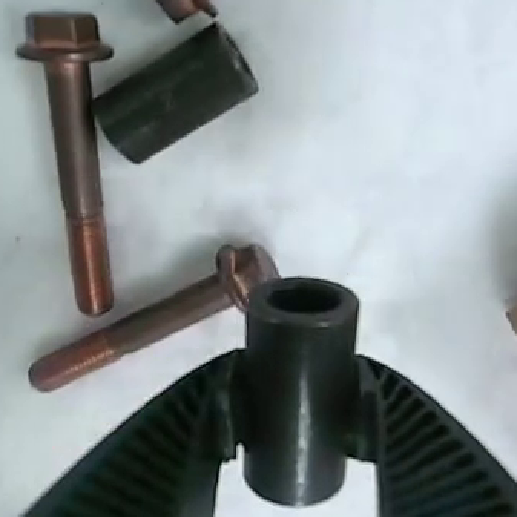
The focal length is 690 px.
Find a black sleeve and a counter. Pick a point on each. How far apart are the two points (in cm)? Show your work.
Black sleeve: at (301, 398), depth: about 11.6 cm
Counter: at (497, 91), depth: about 16.1 cm
Gap across the image: about 7.8 cm
Depth gap = 16.1 - 11.6 = 4.5 cm
Distance = sqrt(gap across the image^2 + depth gap^2) = sqrt(7.8^2 + 4.5^2) = 9.0 cm
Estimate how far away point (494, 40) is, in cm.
15.7
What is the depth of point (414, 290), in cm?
17.8
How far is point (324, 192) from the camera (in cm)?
16.9
